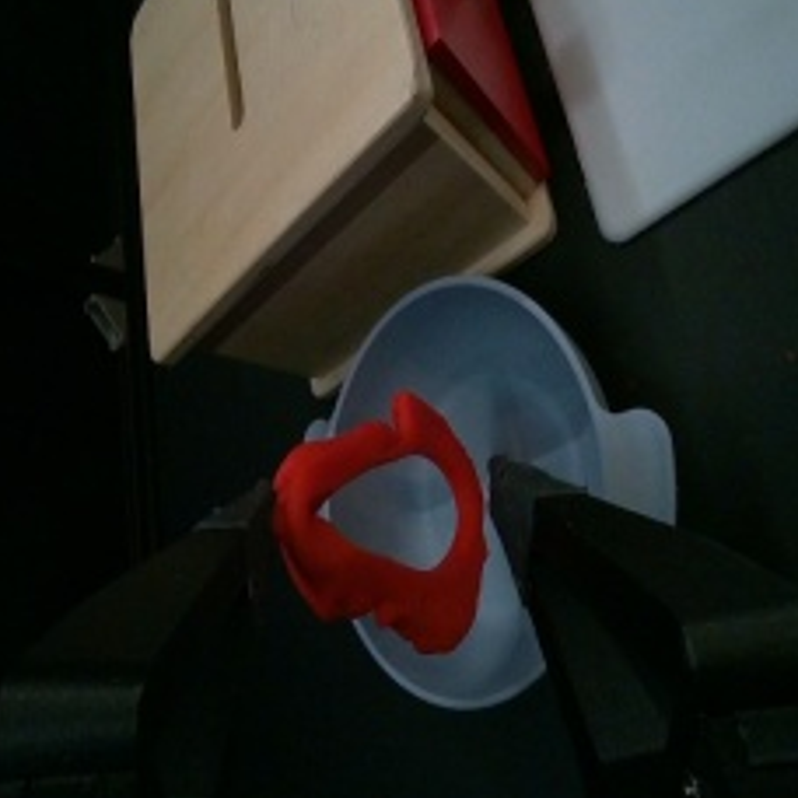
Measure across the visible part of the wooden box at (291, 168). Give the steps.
Physical span ≈ 16.5 cm
Endpoints: (140, 177), (517, 155)
Span in the image = √((517 - 140)² + (177 - 155)²) = 378 px
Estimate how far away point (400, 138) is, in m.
0.16
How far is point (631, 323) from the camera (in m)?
0.21
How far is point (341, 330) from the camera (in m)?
0.26
